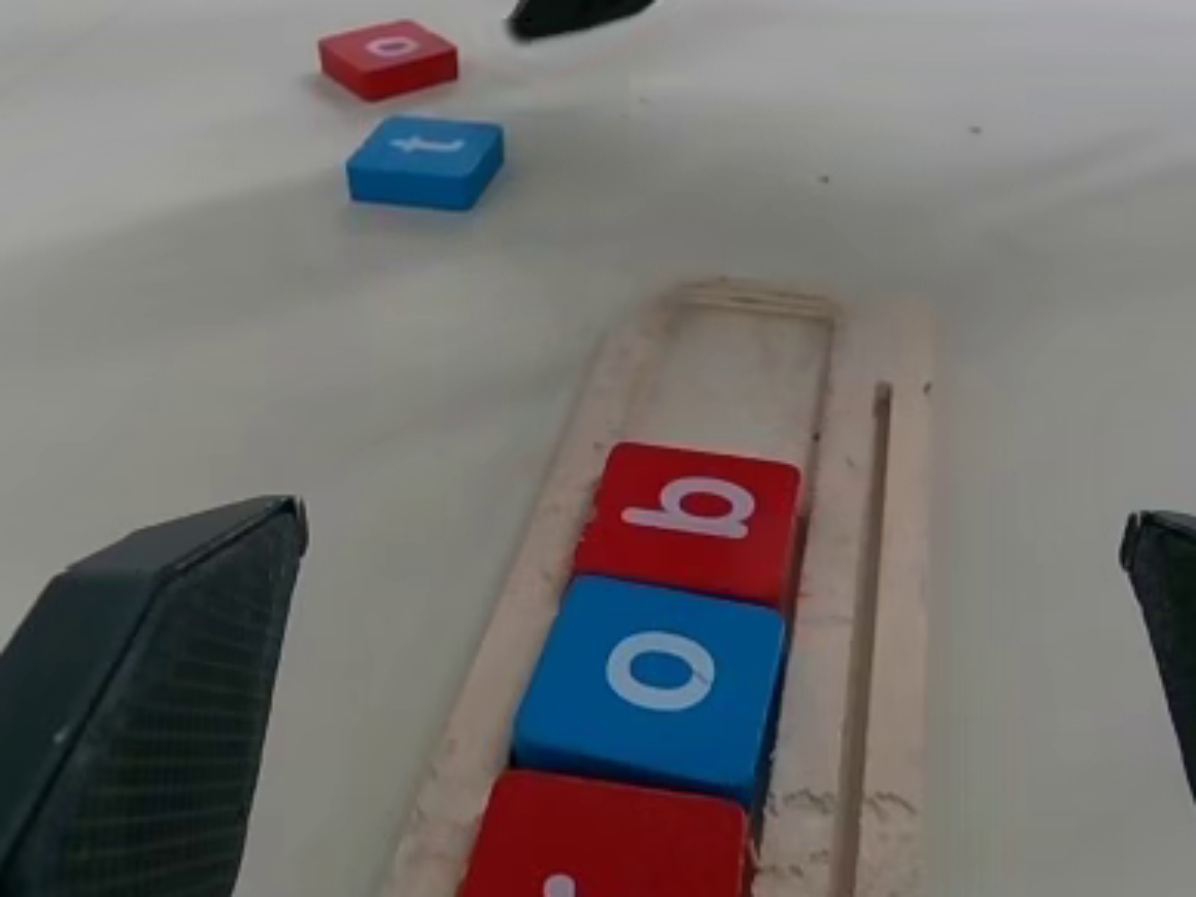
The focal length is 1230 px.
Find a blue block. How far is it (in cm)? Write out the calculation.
Location: (653, 678)
Edges: (538, 667), (769, 708)
Size in pixels = √((769 − 538)² + (708 − 667)²) = 235 px
Actual size ≈ 2.8 cm
Distance from the camera = focal length × actual size / size in pixels = 1230 × 2.8 / 235 = 14.7 cm
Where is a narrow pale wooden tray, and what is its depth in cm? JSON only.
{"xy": [737, 369], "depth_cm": 21.8}
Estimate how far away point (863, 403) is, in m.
0.205
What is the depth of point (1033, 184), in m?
0.288
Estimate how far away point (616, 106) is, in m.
0.309
